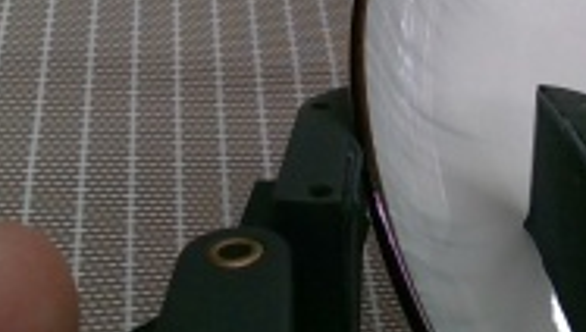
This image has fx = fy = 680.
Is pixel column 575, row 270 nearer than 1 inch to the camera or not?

no

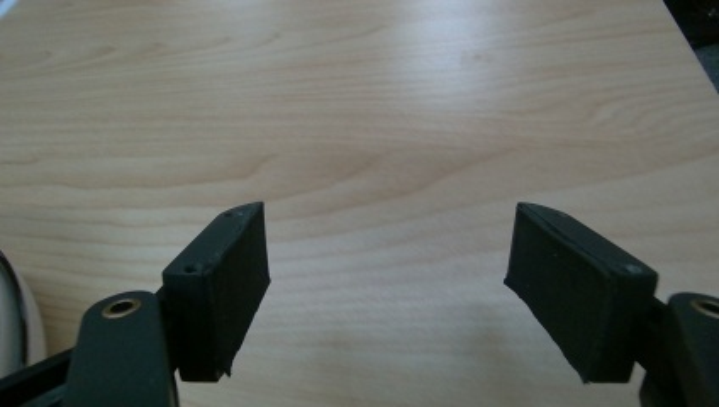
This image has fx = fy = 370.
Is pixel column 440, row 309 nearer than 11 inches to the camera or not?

yes

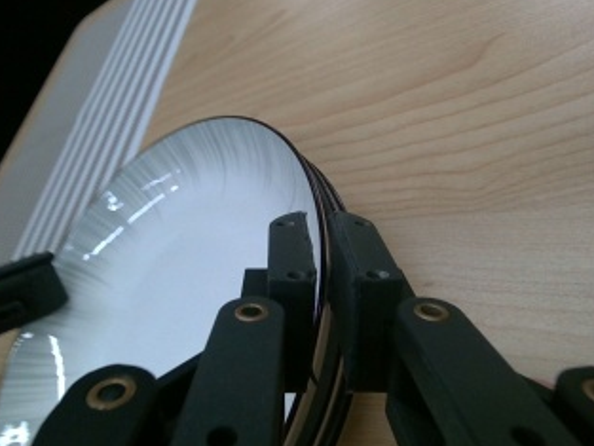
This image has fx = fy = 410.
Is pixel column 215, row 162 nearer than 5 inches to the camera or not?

no

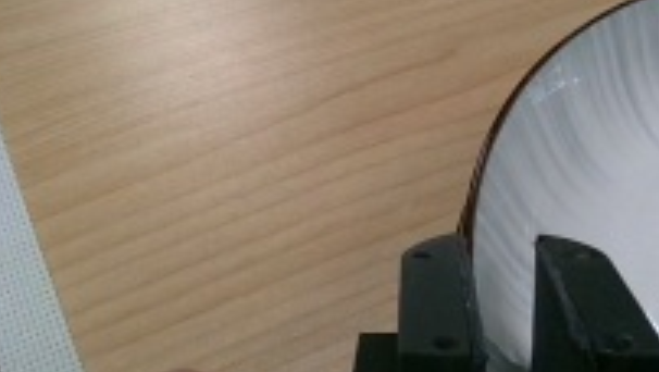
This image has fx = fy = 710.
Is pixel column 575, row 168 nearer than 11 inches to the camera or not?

yes

